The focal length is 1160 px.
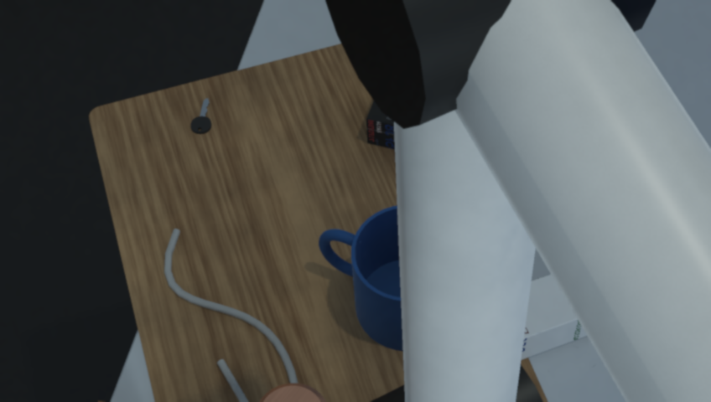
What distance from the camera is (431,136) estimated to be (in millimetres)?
478

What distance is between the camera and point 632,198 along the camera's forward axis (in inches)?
14.85

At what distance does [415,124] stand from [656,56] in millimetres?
777

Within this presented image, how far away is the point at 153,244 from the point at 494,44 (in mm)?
688

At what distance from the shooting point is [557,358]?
3.156 ft

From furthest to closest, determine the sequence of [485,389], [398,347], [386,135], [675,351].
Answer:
[386,135], [398,347], [485,389], [675,351]

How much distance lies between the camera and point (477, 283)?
1.836 ft

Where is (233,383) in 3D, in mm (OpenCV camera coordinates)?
(-100, 150, 953)

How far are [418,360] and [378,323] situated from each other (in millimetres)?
299

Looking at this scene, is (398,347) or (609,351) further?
(398,347)

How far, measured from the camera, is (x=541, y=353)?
96.5cm

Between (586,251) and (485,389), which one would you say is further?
(485,389)

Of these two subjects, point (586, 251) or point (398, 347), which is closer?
point (586, 251)

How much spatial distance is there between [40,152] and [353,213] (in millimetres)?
1142

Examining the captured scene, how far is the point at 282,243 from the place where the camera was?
103.7 centimetres

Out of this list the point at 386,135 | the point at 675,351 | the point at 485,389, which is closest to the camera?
the point at 675,351

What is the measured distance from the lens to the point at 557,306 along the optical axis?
0.94 m

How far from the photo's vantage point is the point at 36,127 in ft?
6.82

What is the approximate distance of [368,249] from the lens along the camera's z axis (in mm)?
975

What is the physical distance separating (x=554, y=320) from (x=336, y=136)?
0.957ft

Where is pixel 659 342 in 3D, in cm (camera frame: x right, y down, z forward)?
(9.7, 4.5, 37.0)

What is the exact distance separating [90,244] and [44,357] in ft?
0.70

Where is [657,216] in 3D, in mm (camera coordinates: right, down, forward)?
(97, 5, 374)
